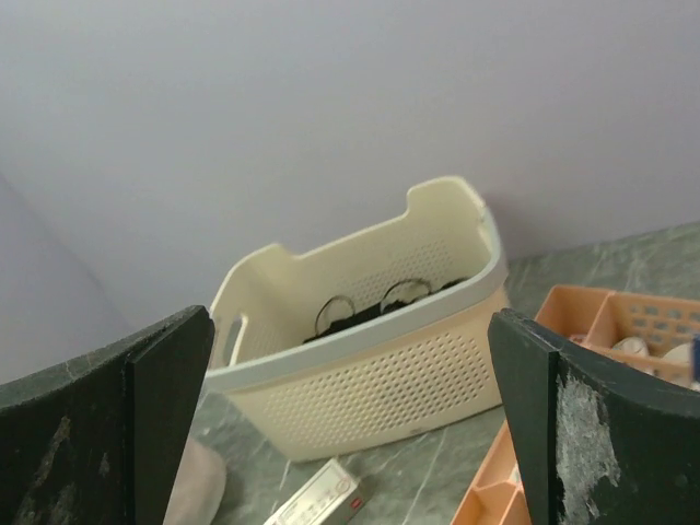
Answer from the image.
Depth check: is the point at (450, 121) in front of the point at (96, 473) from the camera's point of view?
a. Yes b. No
b
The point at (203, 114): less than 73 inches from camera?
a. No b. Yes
b
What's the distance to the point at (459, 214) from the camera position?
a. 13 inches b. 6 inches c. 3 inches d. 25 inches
d
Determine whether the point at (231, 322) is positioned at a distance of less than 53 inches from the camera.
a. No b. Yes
b
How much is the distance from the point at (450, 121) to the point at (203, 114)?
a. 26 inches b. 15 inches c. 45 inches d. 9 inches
b
